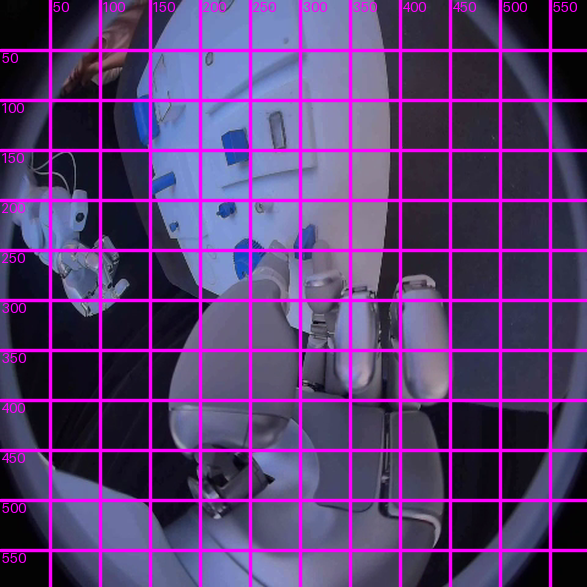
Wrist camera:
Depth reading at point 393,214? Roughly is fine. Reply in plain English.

The depth is 0.11 metres.

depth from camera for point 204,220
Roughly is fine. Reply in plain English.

Roughly 0.21 metres.

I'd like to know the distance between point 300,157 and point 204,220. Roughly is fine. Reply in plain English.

Around 0.17 metres, point to point.

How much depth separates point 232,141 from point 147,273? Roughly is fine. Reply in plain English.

by 0.60 metres

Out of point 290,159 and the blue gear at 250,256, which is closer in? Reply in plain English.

The closer one is point 290,159.

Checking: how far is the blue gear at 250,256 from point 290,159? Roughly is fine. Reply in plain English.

About 0.10 metres.

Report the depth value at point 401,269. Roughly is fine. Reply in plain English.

Around 0.12 metres.

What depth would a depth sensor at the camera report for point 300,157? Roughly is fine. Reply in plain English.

It's roughly 0.11 metres from the lens.

